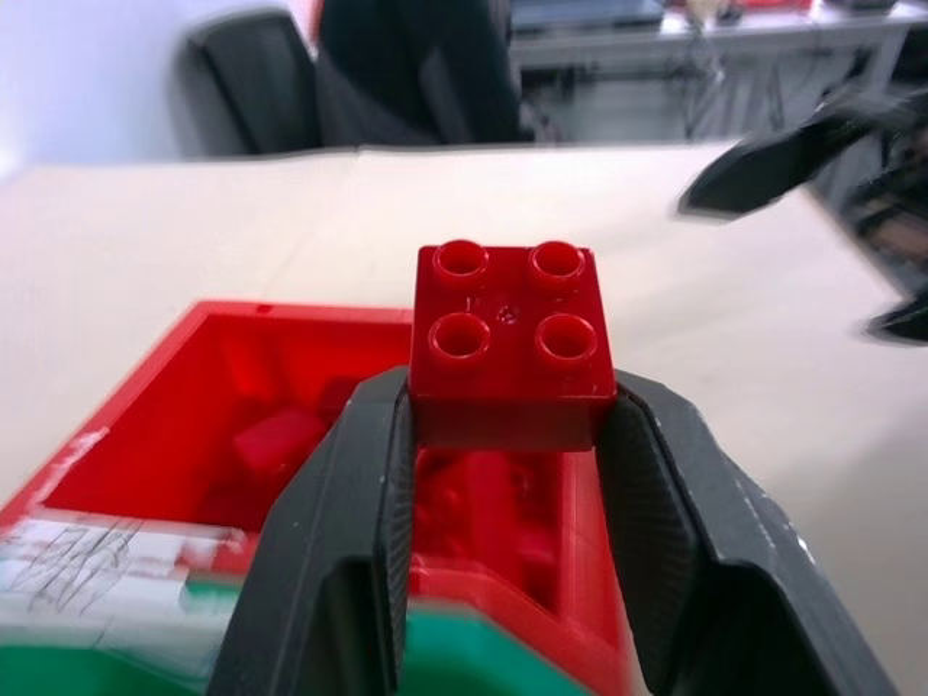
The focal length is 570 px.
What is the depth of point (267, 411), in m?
0.27
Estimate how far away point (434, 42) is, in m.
0.84
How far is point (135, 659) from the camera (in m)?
0.14
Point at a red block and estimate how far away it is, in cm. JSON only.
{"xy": [511, 366], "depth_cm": 8.7}
